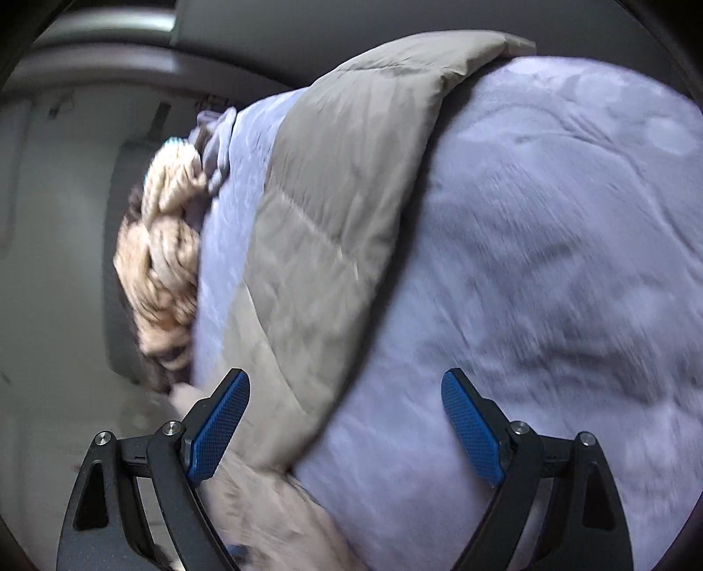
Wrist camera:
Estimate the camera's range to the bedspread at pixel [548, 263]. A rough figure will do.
7 cm
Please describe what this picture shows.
A gripper with two blue-padded fingers is positioned above a soft lavender cover, on which lies a greyish-beige quilted garment sleeve, with bunched fabrics in the background.
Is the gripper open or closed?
It is open.
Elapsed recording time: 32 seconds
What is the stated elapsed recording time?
32 seconds.
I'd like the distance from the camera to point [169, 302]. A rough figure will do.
57 cm
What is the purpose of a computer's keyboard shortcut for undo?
It reverses the most recent action performed by the user.
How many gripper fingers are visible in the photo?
Two fingers.
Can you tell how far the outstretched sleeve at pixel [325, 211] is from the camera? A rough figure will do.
14 cm
